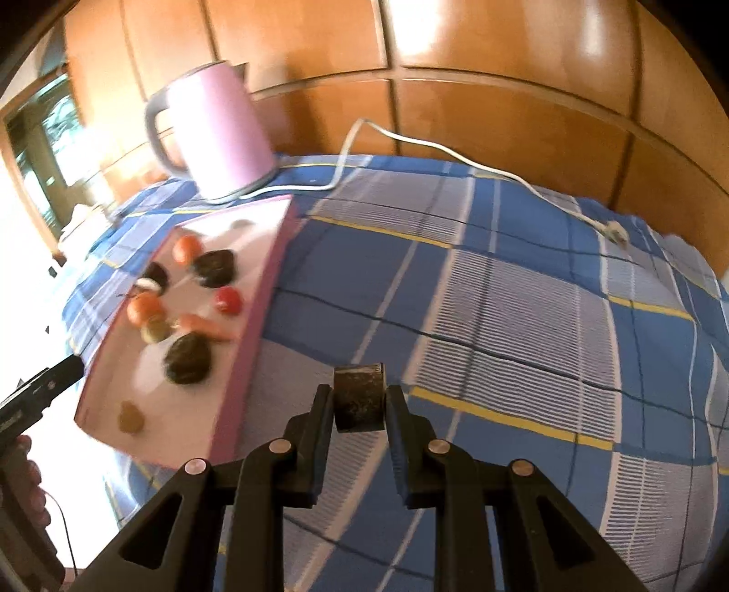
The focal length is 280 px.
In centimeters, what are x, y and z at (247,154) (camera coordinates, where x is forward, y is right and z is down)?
(35.0, -16.9, -24.9)

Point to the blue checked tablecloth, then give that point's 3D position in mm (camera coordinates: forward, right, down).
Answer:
(524, 318), at (198, 134, 1)

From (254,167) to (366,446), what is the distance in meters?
0.413

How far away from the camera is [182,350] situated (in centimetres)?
17.8

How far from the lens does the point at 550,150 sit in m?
0.288

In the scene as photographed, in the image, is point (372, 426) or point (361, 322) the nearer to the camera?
point (372, 426)

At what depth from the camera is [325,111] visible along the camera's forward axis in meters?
0.398

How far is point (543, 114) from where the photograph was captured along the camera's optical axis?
25.2 centimetres

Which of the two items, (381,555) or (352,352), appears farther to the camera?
(352,352)

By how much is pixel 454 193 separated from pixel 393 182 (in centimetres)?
8.3

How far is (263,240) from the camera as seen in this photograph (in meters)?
0.289

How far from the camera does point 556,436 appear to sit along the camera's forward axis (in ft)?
0.449

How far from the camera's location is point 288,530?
0.121m

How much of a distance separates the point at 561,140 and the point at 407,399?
1.379 ft

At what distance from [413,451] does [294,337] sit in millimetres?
150

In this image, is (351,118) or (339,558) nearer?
(339,558)

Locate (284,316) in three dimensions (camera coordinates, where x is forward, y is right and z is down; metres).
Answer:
(0.223, -0.060, -0.002)

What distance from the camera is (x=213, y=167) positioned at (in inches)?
13.51

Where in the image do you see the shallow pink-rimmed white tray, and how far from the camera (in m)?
[268,273], 0.225 m
